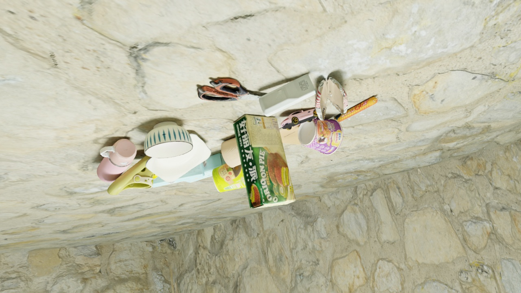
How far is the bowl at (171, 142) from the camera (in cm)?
91.7
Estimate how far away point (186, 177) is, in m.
1.17
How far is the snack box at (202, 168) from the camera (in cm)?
129.5
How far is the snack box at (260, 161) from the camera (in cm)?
98.8
